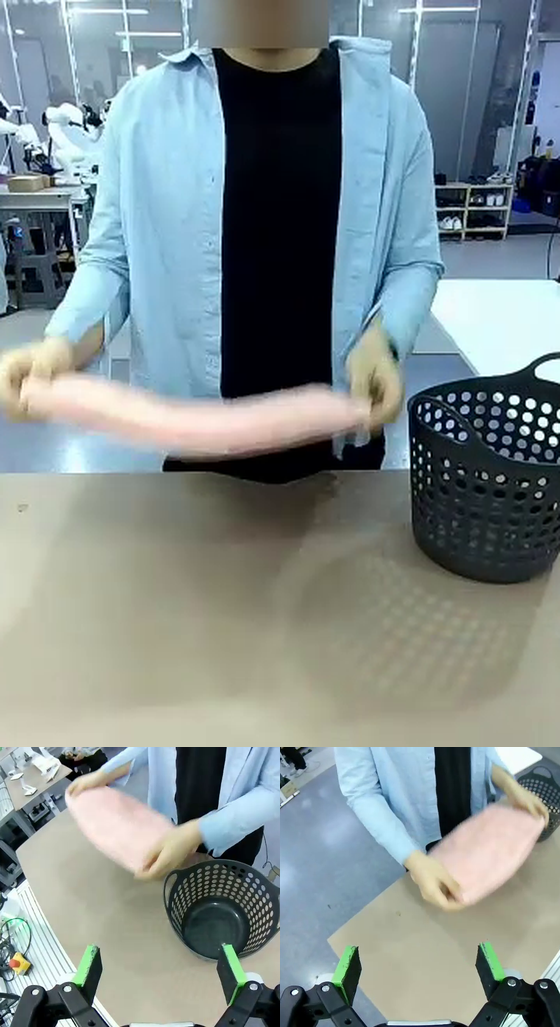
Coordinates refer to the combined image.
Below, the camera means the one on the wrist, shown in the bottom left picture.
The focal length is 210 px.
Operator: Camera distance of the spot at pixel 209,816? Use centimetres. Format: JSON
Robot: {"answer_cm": 44.0}
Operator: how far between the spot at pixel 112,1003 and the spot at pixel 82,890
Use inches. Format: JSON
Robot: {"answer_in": 16.1}
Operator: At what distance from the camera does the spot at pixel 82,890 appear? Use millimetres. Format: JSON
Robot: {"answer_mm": 758}
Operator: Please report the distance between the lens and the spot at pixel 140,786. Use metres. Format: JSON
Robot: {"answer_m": 2.408}
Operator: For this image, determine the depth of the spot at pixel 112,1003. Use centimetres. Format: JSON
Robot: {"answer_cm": 55.0}
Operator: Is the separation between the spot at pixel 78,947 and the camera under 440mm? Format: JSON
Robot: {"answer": false}
